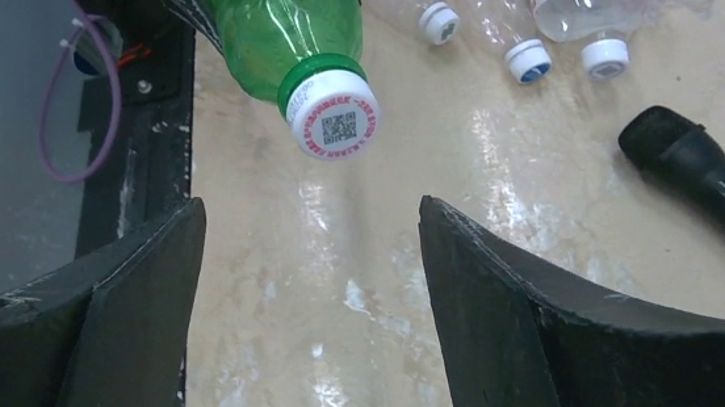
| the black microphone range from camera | 0.33 m. |
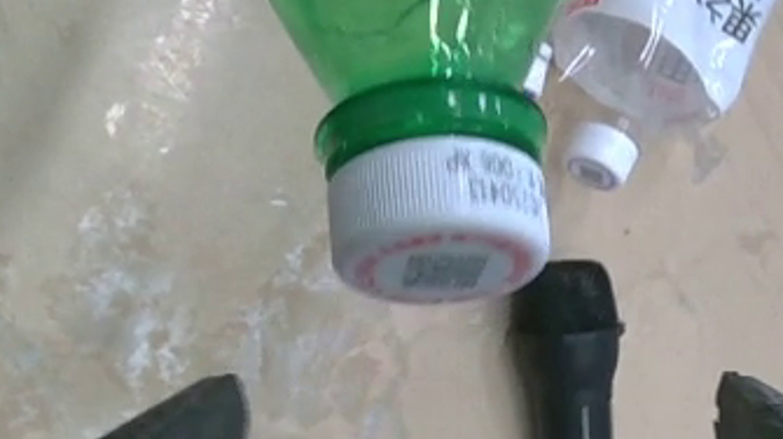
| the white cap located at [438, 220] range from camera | 0.11 m. |
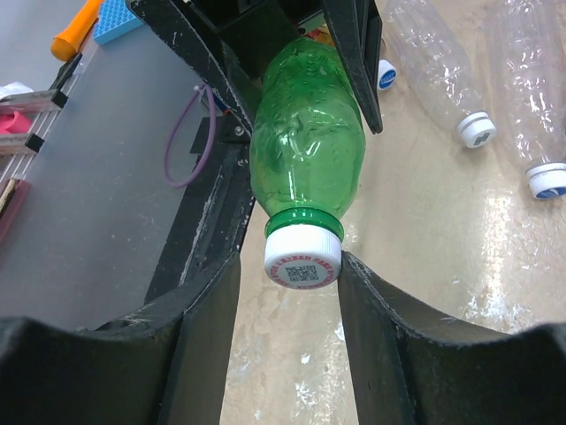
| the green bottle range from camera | 0.15 m. |
